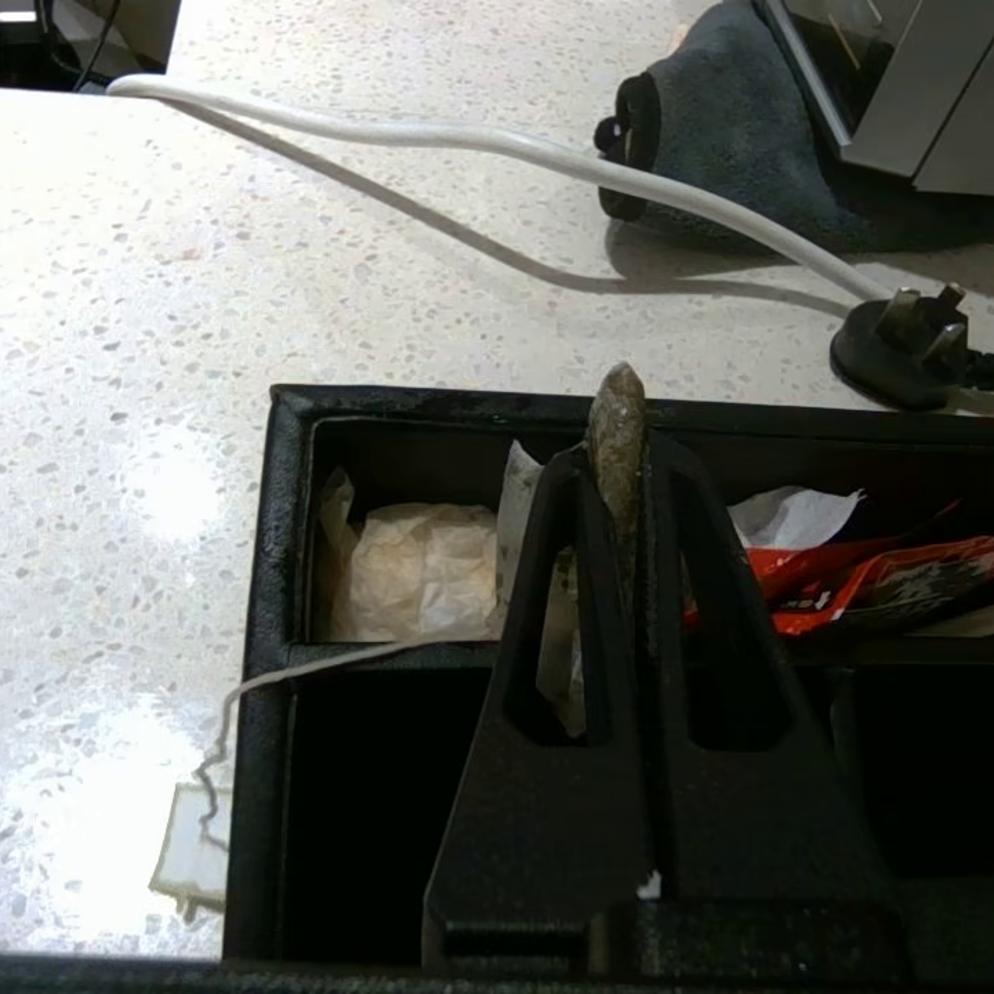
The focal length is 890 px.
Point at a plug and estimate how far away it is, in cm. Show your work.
Position in the image: (899, 349)
Opposite edges: (830, 359), (967, 344)
Span in the image = √((967 - 830)² + (359 - 344)²) = 138 px
Actual span ≈ 3.8 cm
Depth = focal length × actual span / span in the image = 890 × 3.8 / 138 = 24.5 cm
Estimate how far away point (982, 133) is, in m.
0.28
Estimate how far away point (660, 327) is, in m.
0.27
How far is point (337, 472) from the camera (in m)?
0.13
